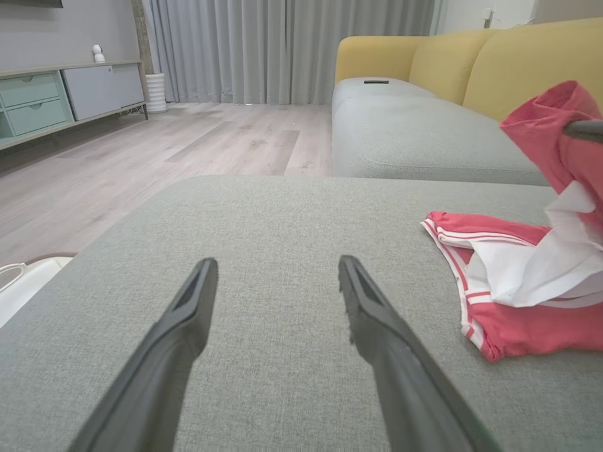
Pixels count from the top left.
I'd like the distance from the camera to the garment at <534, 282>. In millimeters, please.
232 millimeters

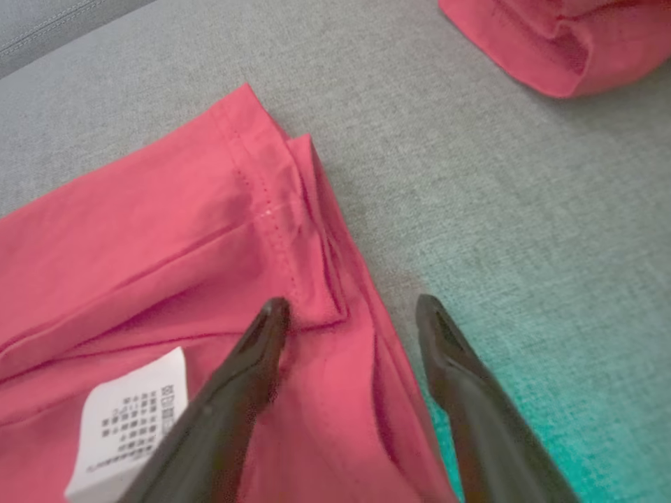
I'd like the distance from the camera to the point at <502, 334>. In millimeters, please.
92 millimeters

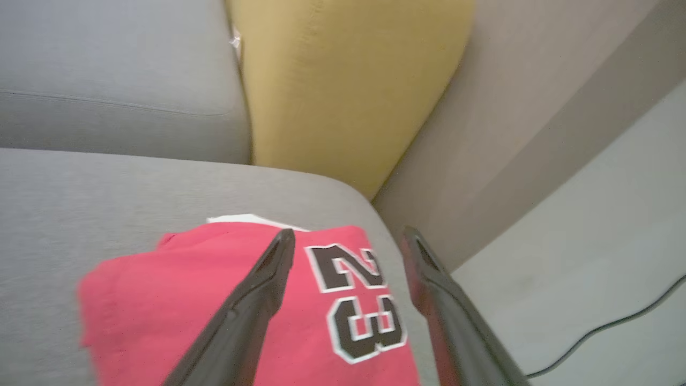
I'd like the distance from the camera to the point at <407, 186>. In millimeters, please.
602 millimeters

